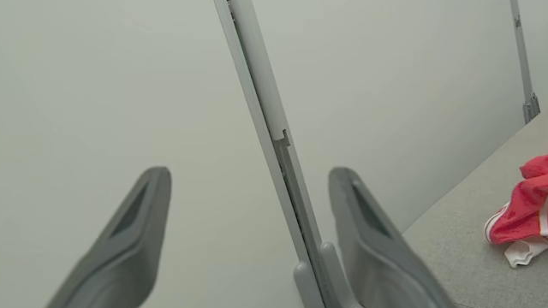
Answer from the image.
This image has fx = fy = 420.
What's the as-the-crow-flies distance from the spot at <351, 59> to the spot at <62, 253>, in centimetres? Answer: 67.6 cm
How much is the distance from the spot at <208, 145> to the spot at <198, 245>, in centimetres? Answer: 16.8 cm
i need the depth for the spot at <62, 253>
Answer in centimetres. Answer: 56.6 cm
the depth at the spot at <208, 145>, in centimetres? Answer: 70.9 cm
Distance of the spot at <396, 206> relative to the spot at <259, 293>, in centimetres? Answer: 44.0 cm
